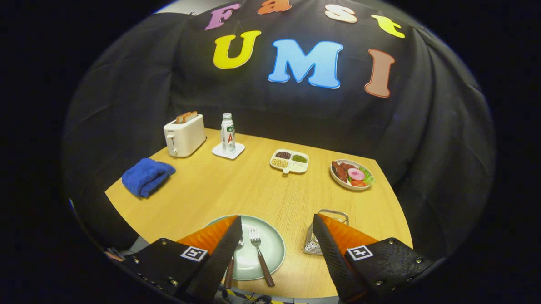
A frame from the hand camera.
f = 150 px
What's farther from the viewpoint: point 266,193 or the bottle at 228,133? the bottle at 228,133
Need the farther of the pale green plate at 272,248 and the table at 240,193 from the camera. the table
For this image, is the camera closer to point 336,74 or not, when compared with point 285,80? yep
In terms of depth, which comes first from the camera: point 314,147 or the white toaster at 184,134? the white toaster at 184,134
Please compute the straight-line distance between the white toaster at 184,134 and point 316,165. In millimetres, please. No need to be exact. 566 millimetres
